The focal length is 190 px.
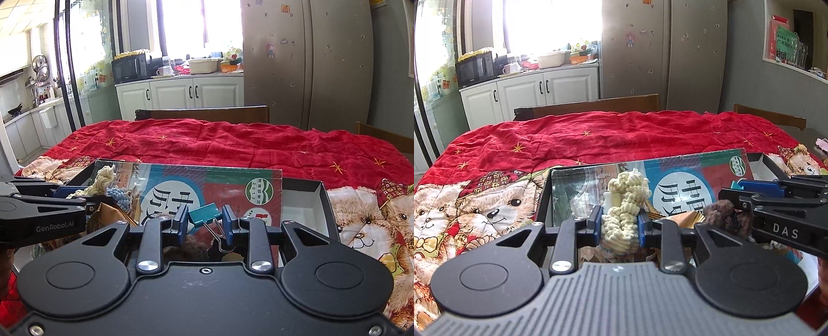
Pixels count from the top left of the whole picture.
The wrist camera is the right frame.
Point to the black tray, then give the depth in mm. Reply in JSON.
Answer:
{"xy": [545, 191], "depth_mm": 183}

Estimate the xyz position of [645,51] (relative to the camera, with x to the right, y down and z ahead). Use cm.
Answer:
(16.8, -71.2, 106.0)

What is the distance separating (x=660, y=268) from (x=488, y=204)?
240 millimetres

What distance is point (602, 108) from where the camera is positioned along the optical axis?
0.570 metres

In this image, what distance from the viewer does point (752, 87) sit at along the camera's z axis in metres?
0.987

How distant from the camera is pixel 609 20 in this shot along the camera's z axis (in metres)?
0.920

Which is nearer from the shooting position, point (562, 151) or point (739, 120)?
point (562, 151)

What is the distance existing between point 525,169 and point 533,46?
1.917m

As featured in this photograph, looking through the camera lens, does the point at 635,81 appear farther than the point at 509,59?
No

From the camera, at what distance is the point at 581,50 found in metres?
1.454

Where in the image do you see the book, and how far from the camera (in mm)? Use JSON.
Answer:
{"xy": [688, 186], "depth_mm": 212}

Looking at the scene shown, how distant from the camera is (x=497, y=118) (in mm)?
1477

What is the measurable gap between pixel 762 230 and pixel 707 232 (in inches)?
2.48

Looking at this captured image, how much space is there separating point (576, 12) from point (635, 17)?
3.085 ft

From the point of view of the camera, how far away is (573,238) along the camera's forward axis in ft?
0.269

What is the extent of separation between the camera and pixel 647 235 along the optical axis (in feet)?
0.328

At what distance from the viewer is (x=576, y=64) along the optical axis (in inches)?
55.44

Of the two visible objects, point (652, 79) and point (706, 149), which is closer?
point (706, 149)

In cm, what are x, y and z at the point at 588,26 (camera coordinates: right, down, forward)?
(-30.5, -136.1, 152.0)
